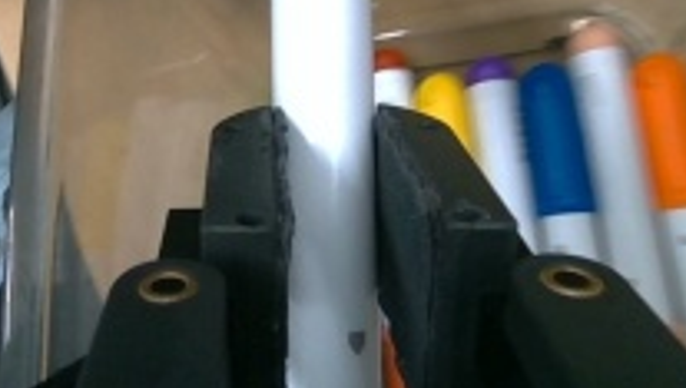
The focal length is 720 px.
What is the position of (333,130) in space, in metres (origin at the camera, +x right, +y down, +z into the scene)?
(-0.001, -0.008, 0.093)

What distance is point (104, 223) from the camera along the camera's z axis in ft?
0.864

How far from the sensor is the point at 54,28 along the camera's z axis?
0.442 ft

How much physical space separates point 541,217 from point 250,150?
0.144 metres

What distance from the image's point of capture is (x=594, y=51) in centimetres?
21.8

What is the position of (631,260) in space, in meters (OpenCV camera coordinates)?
(0.077, 0.017, 0.207)

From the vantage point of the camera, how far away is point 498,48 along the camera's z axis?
0.807 feet

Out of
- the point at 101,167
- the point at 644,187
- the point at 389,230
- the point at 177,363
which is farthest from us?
the point at 101,167

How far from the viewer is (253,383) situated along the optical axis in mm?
77

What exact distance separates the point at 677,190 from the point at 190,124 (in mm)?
160

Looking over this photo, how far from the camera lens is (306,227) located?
0.308ft

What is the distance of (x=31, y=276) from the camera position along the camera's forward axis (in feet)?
0.404

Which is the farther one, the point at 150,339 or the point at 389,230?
the point at 389,230

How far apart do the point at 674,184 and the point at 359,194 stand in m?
0.146

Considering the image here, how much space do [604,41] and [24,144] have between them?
0.549ft

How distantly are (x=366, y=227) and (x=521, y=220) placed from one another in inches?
5.09

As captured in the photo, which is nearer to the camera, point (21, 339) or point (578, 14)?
point (21, 339)

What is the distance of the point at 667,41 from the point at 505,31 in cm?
4.9

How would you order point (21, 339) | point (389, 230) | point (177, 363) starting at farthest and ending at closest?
point (21, 339)
point (389, 230)
point (177, 363)

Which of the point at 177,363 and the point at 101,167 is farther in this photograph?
the point at 101,167

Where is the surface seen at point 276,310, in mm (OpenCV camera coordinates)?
(-7, 12, 76)

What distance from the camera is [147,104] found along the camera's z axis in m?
0.269

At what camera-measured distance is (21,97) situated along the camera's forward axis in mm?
132
